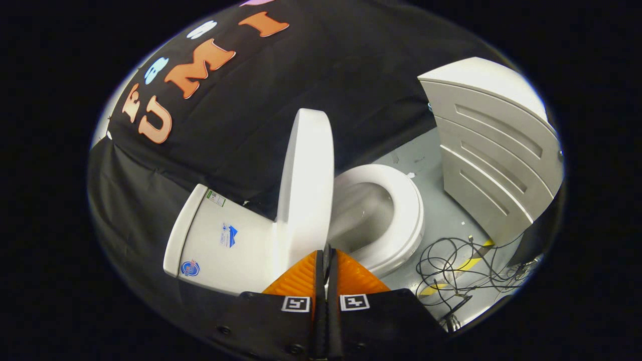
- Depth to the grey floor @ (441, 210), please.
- 62.7 centimetres.
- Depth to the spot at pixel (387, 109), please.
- 80.6 centimetres.
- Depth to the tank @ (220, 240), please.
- 36.7 centimetres.
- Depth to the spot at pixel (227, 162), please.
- 90.1 centimetres.
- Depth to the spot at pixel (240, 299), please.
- 5.7 centimetres.
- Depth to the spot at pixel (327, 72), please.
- 61.9 centimetres.
